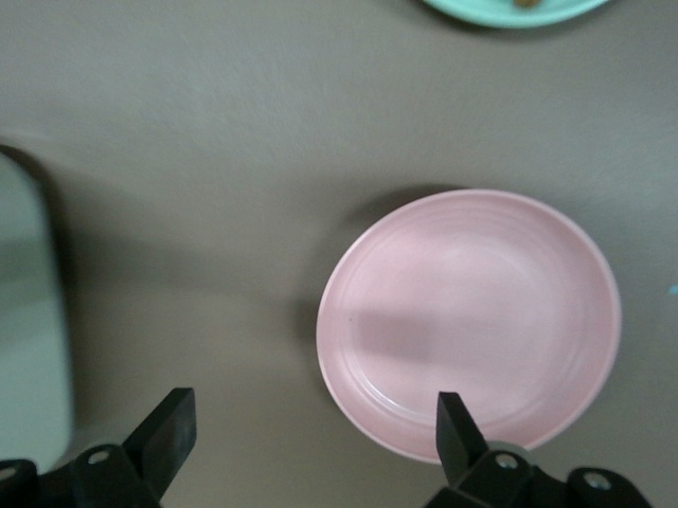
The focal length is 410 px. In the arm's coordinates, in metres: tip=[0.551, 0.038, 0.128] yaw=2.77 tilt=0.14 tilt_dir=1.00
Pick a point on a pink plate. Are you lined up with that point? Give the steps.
Pink plate: at (471, 323)
Going straight down, the gripper lands at: (331, 310)
Offset right in the picture ≈ 0.099 m
Offset up in the picture ≈ -0.015 m
Picture right, in the arm's axes = (cos(yaw), sin(yaw)) = (cos(2.77), sin(2.77)) = (-0.932, 0.363)
Picture up, in the arm's axes = (-sin(yaw), cos(yaw)) = (-0.363, -0.932)
Move = offset right * picture right + offset up * picture up = 0.099 * (-0.932, 0.363) + (-0.015) * (-0.363, -0.932) = (-0.087, 0.050) m
Target = tip + move = (0.551, 0.038) + (-0.087, 0.050) = (0.464, 0.088) m
Length of the move = sqrt((-0.087)^2 + 0.050^2) = 0.100 m
Lined up (within 0.02 m)? 0.100 >= 0.02, so no
